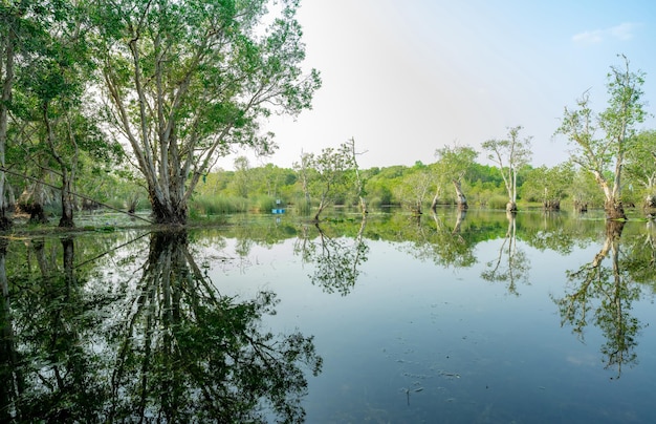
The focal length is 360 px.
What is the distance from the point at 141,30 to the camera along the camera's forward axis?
51.4 ft

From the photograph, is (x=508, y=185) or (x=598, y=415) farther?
(x=508, y=185)

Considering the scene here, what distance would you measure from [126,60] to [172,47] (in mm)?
2420

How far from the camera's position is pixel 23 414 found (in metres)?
3.06

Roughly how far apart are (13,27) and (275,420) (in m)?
12.7

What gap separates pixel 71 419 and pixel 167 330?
6.17ft

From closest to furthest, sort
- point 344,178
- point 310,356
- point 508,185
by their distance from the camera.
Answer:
point 310,356 < point 344,178 < point 508,185

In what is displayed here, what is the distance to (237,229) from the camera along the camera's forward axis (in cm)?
2116

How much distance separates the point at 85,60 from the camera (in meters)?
15.3

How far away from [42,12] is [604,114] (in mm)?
33072

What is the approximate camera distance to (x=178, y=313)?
220 inches

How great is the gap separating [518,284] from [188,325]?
7071 mm

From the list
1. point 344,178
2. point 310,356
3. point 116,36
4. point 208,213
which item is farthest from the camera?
point 208,213

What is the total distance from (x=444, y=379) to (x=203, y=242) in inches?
493

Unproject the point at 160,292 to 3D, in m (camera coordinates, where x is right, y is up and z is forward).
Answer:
(-3.13, -1.50, 6.77)

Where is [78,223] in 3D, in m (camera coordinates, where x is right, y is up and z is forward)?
(-15.28, -0.67, 22.14)

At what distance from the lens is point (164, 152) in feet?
61.3

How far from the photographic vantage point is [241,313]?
231 inches

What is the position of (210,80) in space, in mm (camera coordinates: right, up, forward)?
(-6104, 6809, 18750)

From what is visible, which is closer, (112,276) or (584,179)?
(112,276)

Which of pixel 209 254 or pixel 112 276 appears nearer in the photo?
pixel 112 276

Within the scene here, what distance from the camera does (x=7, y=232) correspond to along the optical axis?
15.4 meters

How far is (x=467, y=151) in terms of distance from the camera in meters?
52.8
